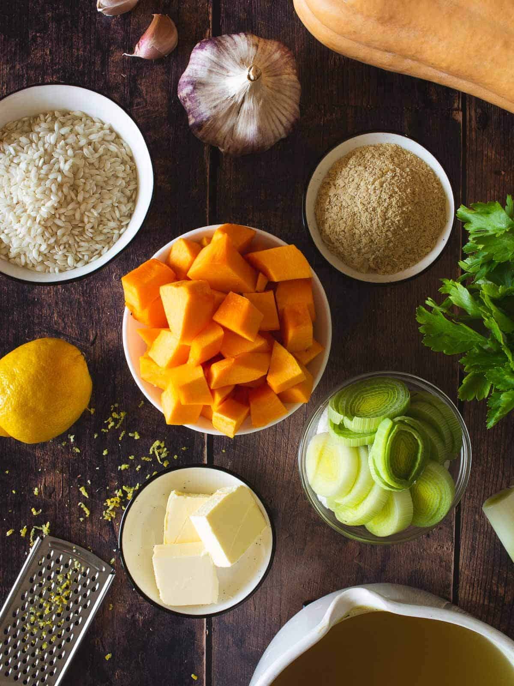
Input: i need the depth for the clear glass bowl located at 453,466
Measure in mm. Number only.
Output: 531
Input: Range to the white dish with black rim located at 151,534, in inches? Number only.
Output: 22.3
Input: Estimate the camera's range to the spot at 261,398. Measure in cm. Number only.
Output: 51.5
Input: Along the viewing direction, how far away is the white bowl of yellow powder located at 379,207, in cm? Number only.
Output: 52.6
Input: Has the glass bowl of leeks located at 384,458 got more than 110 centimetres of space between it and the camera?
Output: No
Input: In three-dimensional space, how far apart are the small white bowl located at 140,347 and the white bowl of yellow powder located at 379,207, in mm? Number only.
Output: 154
